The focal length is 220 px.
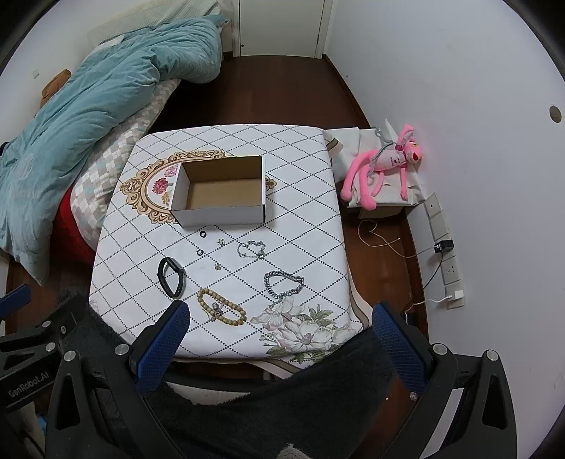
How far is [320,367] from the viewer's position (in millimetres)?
338

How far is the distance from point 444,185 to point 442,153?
0.407 feet

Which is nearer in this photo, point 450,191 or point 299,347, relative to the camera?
point 299,347

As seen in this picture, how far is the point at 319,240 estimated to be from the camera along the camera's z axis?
17.17 inches

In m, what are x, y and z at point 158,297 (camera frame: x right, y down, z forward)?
(-0.242, 0.113, 0.368)

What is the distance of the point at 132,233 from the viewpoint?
415 mm

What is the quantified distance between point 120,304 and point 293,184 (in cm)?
46.8

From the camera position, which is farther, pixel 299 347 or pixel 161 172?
pixel 161 172

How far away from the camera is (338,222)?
45.5cm

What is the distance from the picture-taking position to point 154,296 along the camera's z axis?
14.53 inches

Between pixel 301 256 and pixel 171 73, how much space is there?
965 mm

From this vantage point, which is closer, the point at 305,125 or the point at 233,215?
the point at 233,215

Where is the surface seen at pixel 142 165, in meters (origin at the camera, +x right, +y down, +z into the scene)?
(-0.386, -0.206, 0.490)

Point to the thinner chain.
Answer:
(251,249)

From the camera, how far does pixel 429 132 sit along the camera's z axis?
638 millimetres

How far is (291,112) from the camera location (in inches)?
49.65

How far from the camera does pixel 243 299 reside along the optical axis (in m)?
0.38

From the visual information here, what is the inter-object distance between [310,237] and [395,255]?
0.68m
